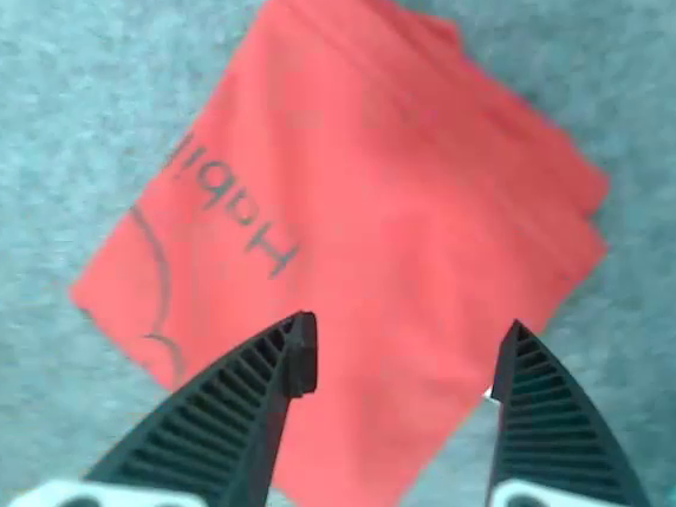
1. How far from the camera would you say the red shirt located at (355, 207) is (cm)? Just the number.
20.7
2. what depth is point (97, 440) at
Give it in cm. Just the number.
24.0
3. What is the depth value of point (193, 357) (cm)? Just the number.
22.7
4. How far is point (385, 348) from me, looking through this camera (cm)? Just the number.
21.4
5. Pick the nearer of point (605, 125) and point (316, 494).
point (605, 125)
